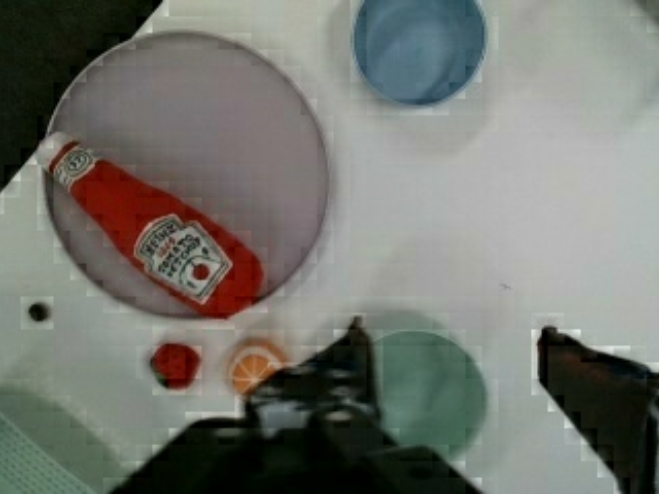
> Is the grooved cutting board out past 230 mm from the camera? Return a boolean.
I can't spot any grooved cutting board.
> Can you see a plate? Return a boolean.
true
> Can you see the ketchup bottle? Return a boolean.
true
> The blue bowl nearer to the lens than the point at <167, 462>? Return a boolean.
false
